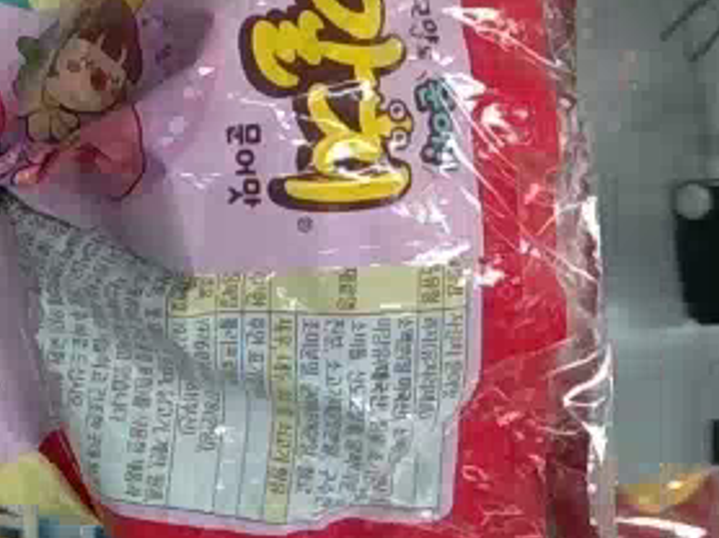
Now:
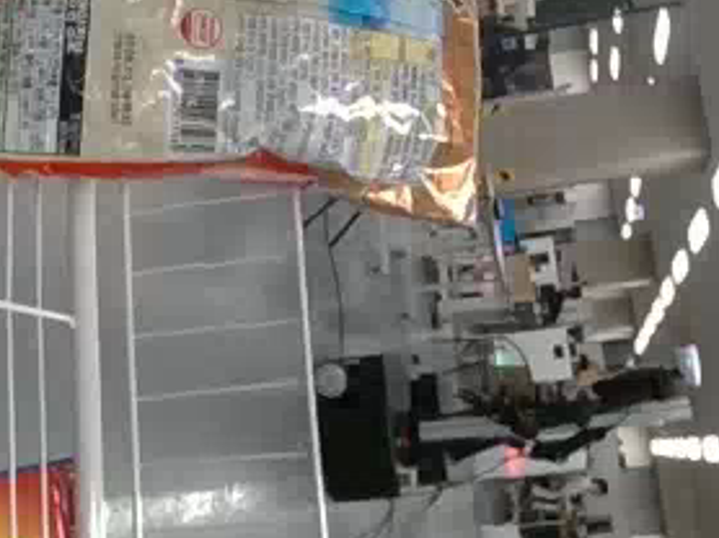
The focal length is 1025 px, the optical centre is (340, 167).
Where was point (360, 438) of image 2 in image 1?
out of view
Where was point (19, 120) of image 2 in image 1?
out of view
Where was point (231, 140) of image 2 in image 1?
out of view
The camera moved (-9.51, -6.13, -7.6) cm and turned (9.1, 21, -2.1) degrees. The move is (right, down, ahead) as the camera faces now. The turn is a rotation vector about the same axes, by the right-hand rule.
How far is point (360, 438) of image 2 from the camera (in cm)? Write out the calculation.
In image 1: out of view, so can't triangulate
Estimated depth: about 387.9 cm
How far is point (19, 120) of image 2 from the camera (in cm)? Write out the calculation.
In image 1: out of view, so can't triangulate
Estimated depth: about 35.9 cm
